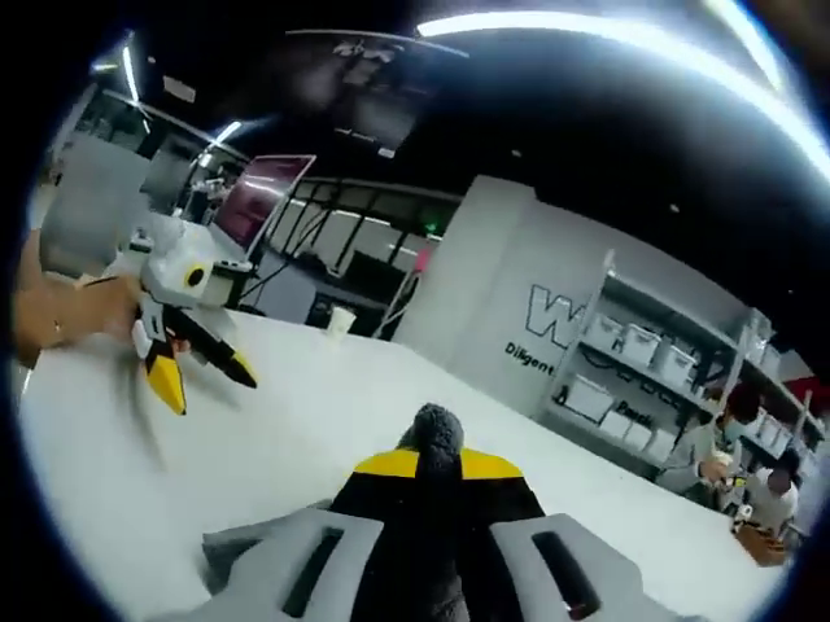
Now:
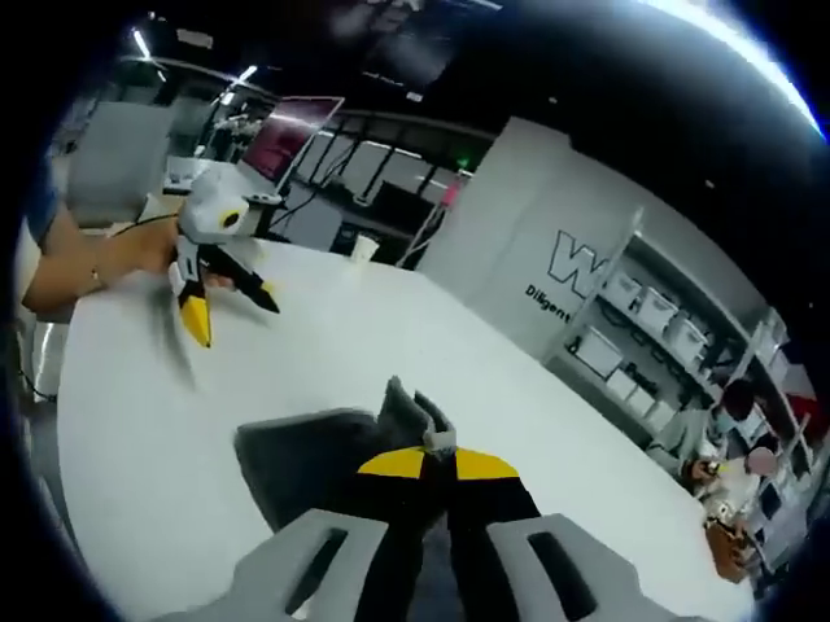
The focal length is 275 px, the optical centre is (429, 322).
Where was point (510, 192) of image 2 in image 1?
[481, 252]
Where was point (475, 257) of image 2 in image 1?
[451, 321]
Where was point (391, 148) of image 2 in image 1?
[360, 217]
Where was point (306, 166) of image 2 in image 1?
[279, 236]
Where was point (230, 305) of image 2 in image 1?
[201, 382]
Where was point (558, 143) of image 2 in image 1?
[524, 196]
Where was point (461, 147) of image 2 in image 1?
[428, 212]
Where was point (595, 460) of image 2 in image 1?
[609, 507]
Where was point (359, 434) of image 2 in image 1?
hidden
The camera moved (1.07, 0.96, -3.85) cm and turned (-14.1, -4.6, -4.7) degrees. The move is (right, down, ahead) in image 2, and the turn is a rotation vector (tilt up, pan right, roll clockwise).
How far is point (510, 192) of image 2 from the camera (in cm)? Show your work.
In image 1: (481, 252)
Lens distortion: too large to triangulate
Depth by eye: about 244.9 cm
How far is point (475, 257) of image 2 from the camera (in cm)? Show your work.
In image 1: (451, 321)
Lens distortion: small
Corrected for the turn = (451, 321) rotated by (14.1, 4.6, 4.7) degrees = (477, 254)
Parallax in y = 254 - 257 = -3 px, too small to triangulate
Depth by eye: about 268.2 cm
